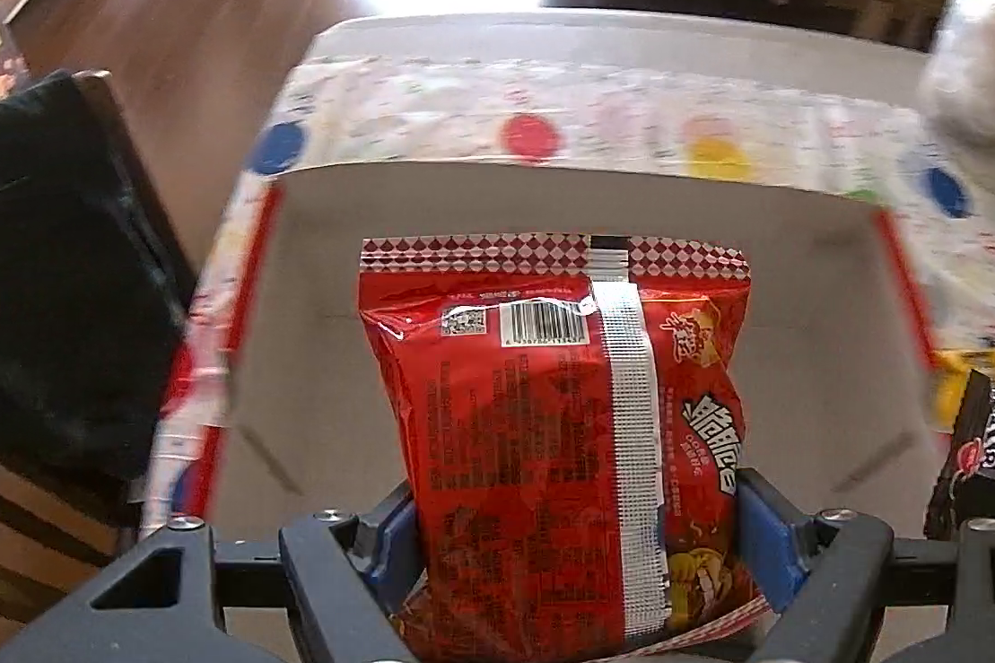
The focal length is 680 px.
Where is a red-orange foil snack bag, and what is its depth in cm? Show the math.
Location: (565, 401)
Opposite edges: (402, 451), (740, 446)
Apparent span = √((740 − 402)² + (451 − 446)²) = 338 px
Physical span ≈ 7.1 cm
Distance = focal length × physical span / apparent span = 680 × 7.1 / 338 = 14.3 cm
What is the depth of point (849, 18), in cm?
187.5
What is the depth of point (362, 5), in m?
1.807
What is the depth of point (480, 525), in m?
0.126
